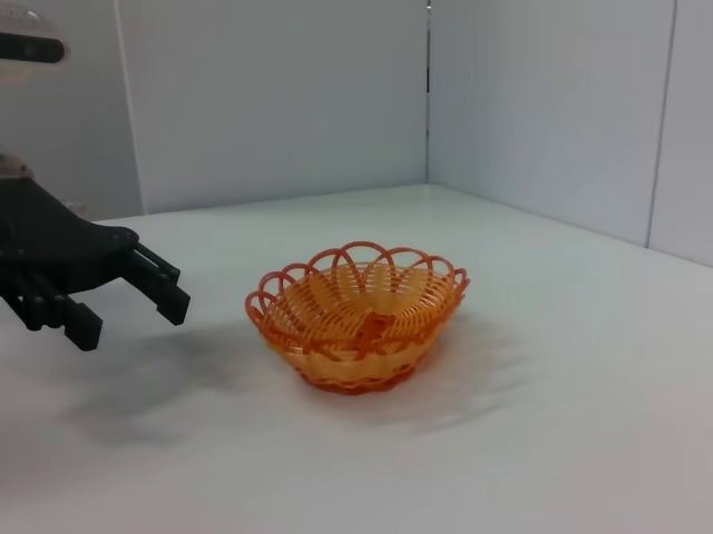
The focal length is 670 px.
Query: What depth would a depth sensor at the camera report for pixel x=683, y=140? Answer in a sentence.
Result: The estimated depth of pixel x=683, y=140 from the camera is 58.5 cm.
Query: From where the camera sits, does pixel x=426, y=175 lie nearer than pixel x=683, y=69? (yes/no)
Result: No
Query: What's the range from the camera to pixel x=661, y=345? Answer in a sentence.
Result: The image puts pixel x=661, y=345 at a depth of 43.5 cm.
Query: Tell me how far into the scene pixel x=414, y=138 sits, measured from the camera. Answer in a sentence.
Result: Pixel x=414, y=138 lies at roughly 95.8 cm from the camera.
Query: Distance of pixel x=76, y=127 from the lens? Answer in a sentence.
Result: The camera is separated from pixel x=76, y=127 by 91.5 cm.
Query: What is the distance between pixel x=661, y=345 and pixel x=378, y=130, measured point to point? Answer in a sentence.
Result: The estimated distance from pixel x=378, y=130 to pixel x=661, y=345 is 57.7 cm.
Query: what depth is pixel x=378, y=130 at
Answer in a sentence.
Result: Measured from the camera, pixel x=378, y=130 is 93.1 cm away.
